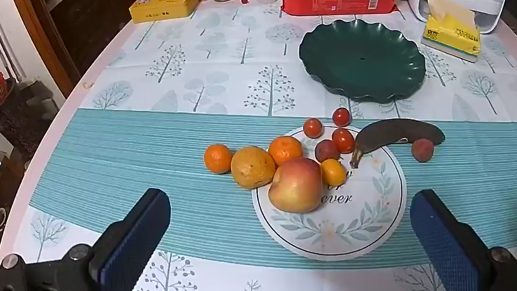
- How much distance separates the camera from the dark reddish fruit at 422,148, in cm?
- About 36.6 cm from the camera.
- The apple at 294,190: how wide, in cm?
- I'd put it at 5.8 cm.
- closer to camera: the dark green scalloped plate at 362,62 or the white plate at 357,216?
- Going with the white plate.
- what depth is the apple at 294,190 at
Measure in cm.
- Estimated at 30.2 cm.
